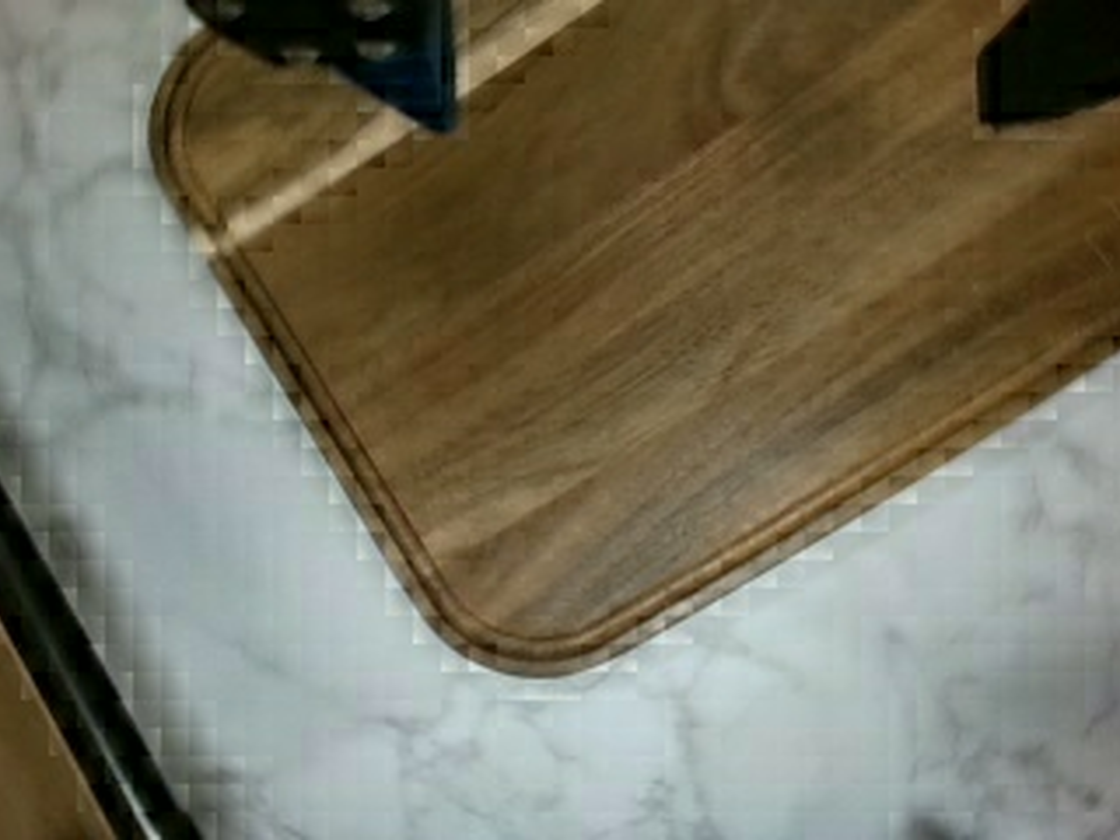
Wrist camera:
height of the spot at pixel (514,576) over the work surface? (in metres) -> 0.016
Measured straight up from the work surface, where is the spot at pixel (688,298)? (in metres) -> 0.017
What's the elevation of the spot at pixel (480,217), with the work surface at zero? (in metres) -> 0.017
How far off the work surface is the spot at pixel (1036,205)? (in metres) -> 0.017
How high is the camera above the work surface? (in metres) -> 0.436
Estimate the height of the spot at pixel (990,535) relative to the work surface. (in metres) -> 0.000
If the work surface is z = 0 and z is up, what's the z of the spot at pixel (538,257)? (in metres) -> 0.017
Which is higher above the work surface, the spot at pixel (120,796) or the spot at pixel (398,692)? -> spot at pixel (120,796)
